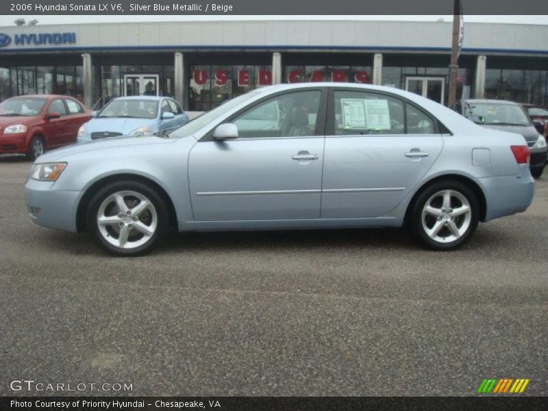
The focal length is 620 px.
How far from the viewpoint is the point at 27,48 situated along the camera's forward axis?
29984mm

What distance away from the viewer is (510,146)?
5664mm

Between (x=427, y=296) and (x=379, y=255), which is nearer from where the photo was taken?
(x=427, y=296)

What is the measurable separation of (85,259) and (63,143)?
33.4 ft

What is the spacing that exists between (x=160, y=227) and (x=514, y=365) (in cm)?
308

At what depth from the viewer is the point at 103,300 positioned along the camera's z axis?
4.16 m

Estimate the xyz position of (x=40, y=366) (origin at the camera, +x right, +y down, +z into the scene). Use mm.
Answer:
(-1186, 818, 3148)

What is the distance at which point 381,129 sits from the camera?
5.61 meters

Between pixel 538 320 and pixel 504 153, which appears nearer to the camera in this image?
pixel 538 320

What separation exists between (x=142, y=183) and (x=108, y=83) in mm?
28002

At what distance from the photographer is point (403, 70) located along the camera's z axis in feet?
98.4

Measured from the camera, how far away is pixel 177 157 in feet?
17.2

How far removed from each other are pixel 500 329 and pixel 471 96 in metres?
28.2

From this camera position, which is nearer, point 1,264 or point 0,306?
point 0,306

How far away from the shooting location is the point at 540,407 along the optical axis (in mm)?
2830

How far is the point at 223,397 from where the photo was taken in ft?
9.40

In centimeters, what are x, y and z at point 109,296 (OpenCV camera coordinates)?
(-112, 62, 425)

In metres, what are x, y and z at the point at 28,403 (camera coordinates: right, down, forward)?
(-1.11, 0.89, 2.80)

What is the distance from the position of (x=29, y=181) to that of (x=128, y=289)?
179cm

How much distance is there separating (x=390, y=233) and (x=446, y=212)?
0.89 metres

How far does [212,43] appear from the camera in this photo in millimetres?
28453
